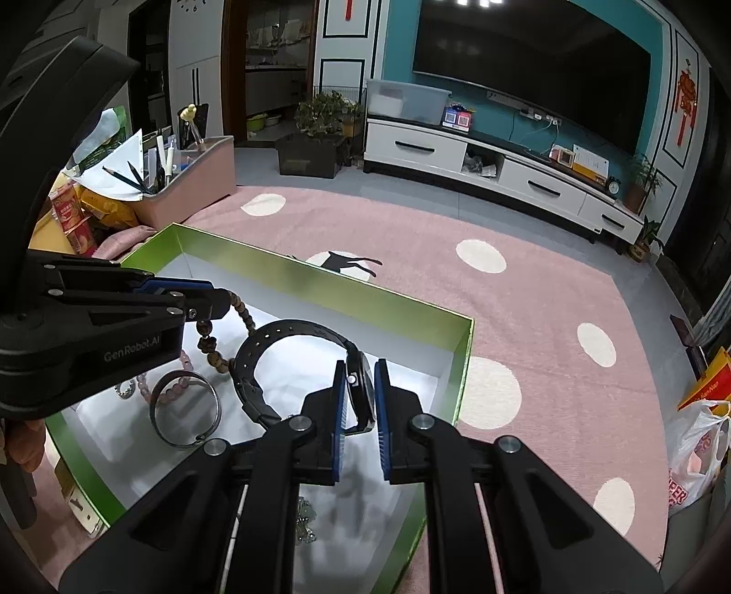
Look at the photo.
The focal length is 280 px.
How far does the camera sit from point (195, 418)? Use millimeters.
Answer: Depth: 167 mm.
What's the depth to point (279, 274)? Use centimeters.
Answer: Around 20.3 cm.
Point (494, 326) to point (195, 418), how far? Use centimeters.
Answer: The distance is about 27.9 cm.
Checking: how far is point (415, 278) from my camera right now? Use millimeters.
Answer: Roughly 302 mm.
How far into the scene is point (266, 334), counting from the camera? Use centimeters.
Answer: It's roughly 14.3 cm from the lens.
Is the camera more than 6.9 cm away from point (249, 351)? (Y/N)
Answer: Y
